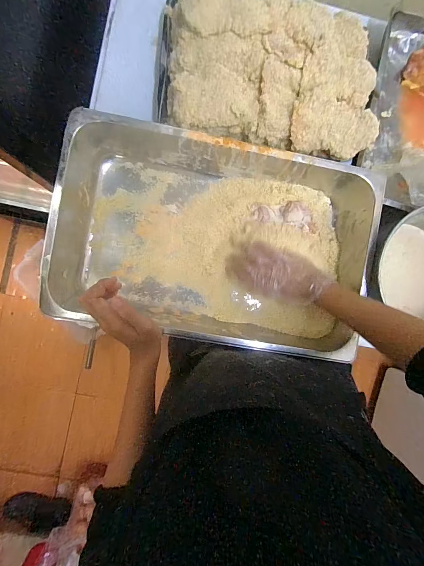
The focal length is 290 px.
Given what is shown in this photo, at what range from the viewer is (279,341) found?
1.841 ft

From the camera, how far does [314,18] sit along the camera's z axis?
48.6cm

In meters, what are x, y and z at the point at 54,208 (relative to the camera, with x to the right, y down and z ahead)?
(-0.242, -0.115, 0.447)

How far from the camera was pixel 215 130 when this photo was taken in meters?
0.50

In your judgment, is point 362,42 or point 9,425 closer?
point 362,42

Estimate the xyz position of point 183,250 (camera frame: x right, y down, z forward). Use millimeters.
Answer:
(-55, -62, 560)

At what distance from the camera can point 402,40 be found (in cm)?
58.2

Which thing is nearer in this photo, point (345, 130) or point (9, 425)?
point (345, 130)

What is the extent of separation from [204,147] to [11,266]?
4.237ft

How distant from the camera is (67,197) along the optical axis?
467 mm

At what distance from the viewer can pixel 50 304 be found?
1.471 feet

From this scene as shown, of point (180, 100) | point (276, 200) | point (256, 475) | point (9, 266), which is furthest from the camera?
point (9, 266)

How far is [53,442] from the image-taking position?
4.615ft

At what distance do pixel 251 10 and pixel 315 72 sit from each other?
5.55 inches

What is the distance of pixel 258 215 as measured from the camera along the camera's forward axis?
1.778 ft

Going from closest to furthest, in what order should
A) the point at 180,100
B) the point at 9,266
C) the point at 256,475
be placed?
the point at 256,475, the point at 180,100, the point at 9,266

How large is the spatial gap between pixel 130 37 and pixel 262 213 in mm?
433

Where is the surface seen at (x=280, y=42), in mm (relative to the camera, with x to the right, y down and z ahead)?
(112, -392, 474)

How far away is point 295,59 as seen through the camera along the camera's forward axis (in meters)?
0.47

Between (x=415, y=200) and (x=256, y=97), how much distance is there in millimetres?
321

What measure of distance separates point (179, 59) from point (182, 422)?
59.0cm

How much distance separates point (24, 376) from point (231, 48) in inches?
62.28

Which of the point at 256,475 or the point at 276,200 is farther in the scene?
the point at 276,200
